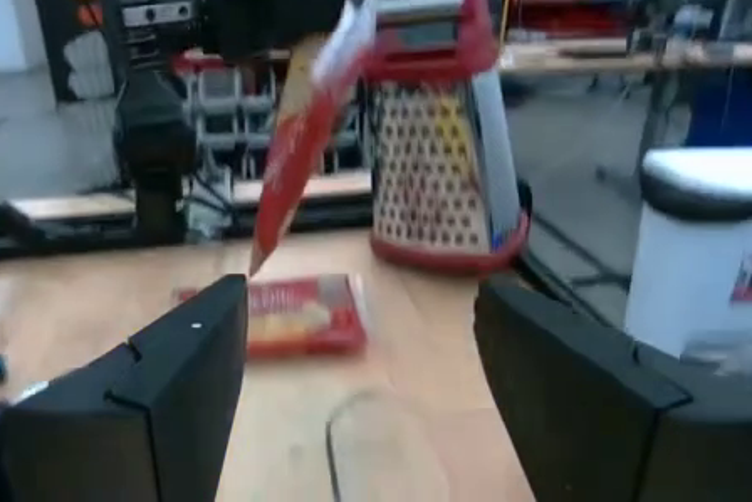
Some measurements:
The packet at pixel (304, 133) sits 24.4 centimetres from the camera.
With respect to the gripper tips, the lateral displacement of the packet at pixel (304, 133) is 1.2 centimetres to the left.
